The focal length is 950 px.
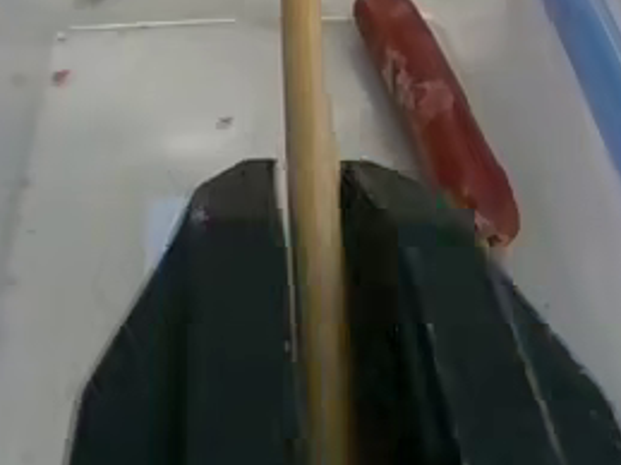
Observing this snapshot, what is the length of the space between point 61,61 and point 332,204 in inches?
6.95

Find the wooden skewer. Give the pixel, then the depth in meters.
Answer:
(310, 252), 0.083 meters

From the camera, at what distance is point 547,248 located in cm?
20.6

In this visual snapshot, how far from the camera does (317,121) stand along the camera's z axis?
95 millimetres

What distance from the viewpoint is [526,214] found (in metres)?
0.213

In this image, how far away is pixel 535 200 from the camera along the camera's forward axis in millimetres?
215

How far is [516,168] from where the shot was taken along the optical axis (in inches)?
8.75

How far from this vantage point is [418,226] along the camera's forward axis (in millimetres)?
78

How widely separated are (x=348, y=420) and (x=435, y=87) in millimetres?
154

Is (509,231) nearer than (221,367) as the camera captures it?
No

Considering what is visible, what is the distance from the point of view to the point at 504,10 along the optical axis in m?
0.262

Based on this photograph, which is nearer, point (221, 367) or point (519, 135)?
point (221, 367)

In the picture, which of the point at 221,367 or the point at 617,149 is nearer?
the point at 221,367

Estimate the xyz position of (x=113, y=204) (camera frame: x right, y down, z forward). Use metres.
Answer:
(-0.045, -0.006, 0.214)

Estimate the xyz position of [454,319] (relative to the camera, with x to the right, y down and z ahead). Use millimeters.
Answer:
(10, 6, 69)

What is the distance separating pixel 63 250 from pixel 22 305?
1.6cm

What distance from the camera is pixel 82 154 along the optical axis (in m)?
0.223

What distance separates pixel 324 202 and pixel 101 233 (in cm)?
13.1
